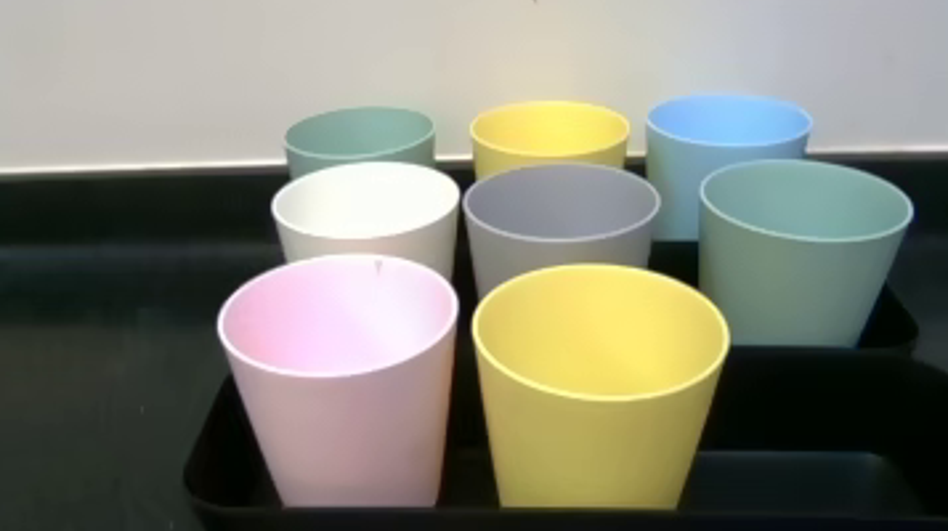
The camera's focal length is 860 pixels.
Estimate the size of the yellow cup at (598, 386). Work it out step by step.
Physical size ≈ 6.5 cm
Edge pixels: (481, 386), (712, 386)
Size in the image = 712 − 481 = 231 px
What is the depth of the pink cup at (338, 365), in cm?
29.4
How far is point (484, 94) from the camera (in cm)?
47.4
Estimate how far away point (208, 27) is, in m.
0.470
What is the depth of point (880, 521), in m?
0.249
